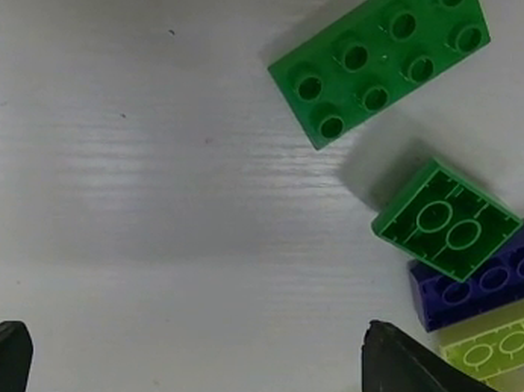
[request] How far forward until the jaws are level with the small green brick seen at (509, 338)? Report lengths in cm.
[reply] ~5.9 cm
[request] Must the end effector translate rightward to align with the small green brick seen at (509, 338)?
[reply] Yep
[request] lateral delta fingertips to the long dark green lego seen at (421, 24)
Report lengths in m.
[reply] 0.072 m right
